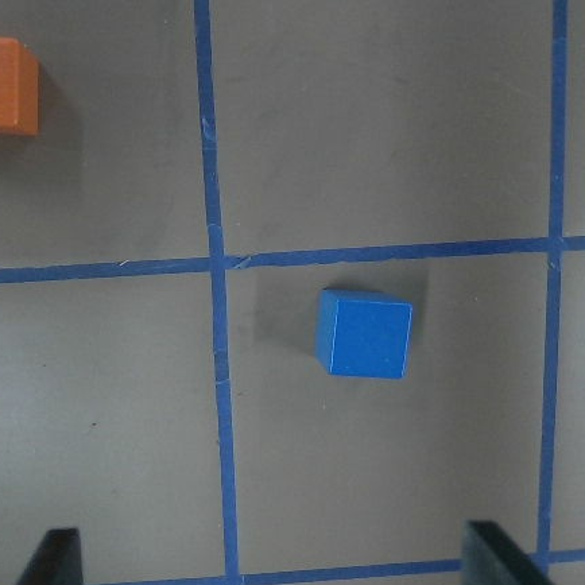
Euclidean distance to the blue block at <363, 326> from fingertips	10 inches
